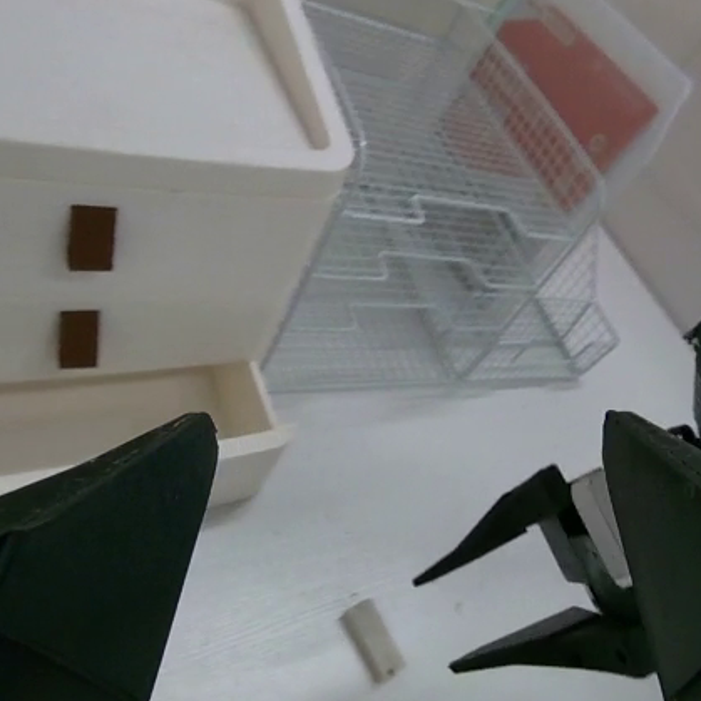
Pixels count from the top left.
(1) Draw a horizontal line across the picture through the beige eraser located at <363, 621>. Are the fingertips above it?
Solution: yes
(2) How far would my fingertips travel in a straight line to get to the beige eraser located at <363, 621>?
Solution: approx. 36 cm
